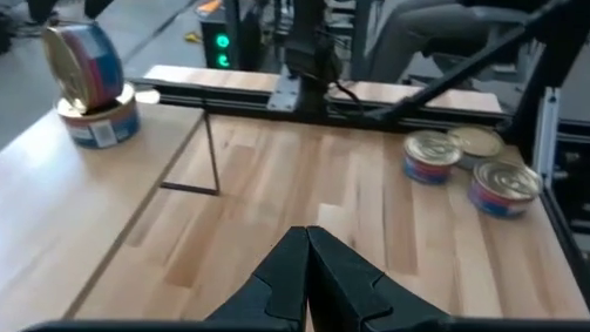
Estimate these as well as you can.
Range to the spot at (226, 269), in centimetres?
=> 46.7 cm from the camera.
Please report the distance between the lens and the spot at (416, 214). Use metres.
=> About 0.547 m.
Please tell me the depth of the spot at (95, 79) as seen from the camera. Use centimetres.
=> Roughly 36.8 cm from the viewpoint.
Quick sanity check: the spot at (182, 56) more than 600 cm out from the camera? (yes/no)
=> No
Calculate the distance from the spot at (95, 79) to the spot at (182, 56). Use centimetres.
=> I get 278.6 cm.
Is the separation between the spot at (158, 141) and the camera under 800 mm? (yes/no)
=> Yes
